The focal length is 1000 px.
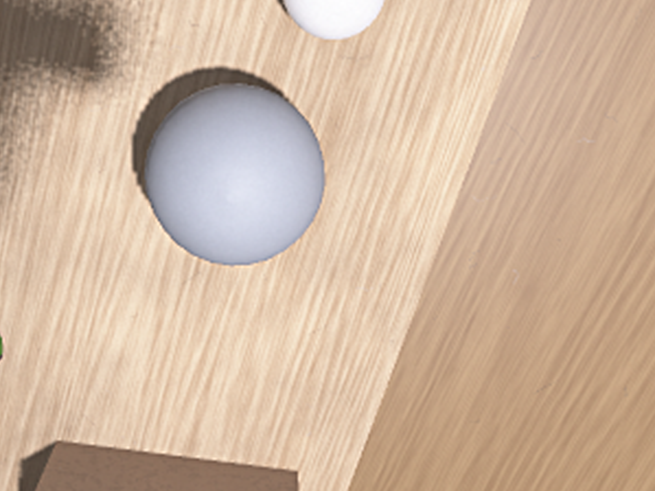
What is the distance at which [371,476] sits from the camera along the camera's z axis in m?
0.473

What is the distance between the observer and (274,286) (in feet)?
1.444

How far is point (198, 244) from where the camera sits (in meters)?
0.370

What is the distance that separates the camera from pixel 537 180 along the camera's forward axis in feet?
1.426

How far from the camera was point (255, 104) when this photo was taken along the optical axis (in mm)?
366

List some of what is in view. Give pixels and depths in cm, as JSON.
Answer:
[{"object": "ball", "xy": [235, 174], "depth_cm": 35.5}]
